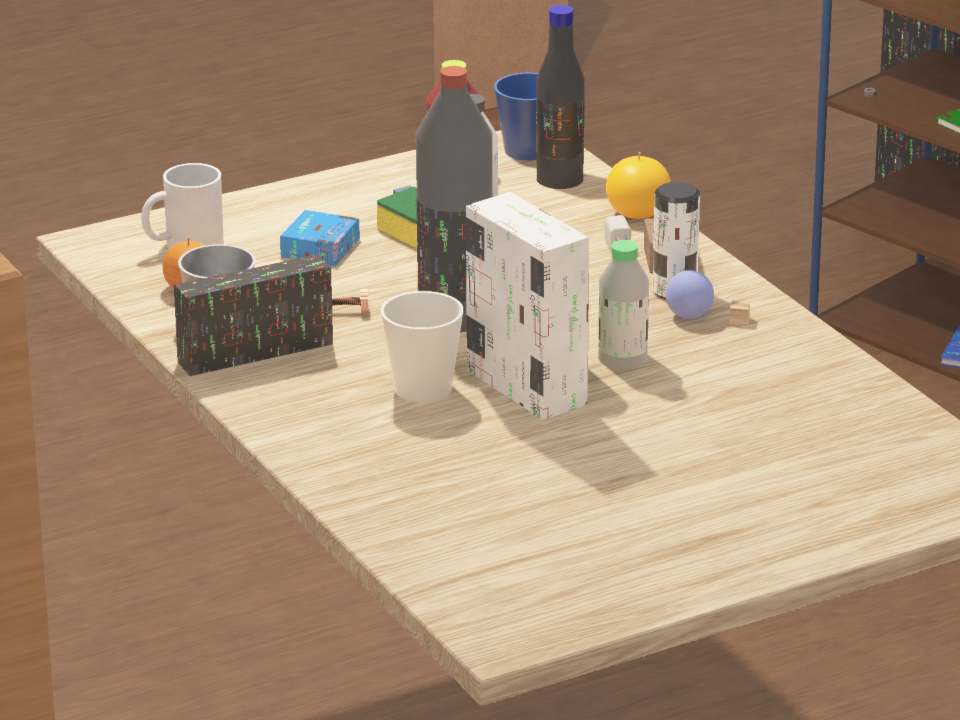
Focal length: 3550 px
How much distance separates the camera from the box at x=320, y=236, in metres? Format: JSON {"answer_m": 4.29}
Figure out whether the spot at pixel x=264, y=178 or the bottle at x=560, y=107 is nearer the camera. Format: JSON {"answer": "bottle at x=560, y=107"}
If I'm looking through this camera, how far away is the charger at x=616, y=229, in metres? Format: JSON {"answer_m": 4.29}
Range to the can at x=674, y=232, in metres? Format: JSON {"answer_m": 4.15}
